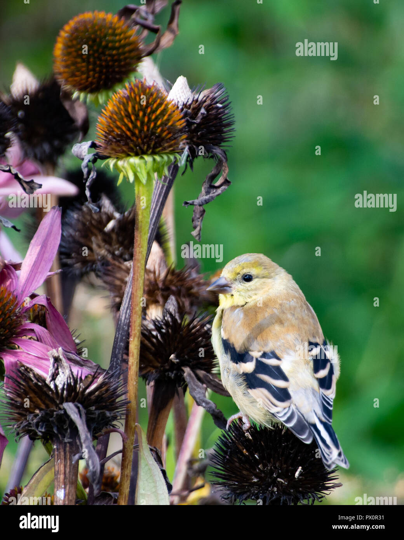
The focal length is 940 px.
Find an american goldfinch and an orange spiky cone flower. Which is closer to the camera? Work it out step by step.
American goldfinch: pixel (276, 354), depth ≈ 45.6 cm
Orange spiky cone flower: pixel (140, 132), depth ≈ 35.5 cm
Compare the depths: 35.5 < 45.6
Closer: orange spiky cone flower
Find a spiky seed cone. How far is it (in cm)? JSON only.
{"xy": [269, 467], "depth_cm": 38.4}
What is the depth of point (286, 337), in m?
0.46
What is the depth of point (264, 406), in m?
0.44
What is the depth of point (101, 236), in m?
0.47
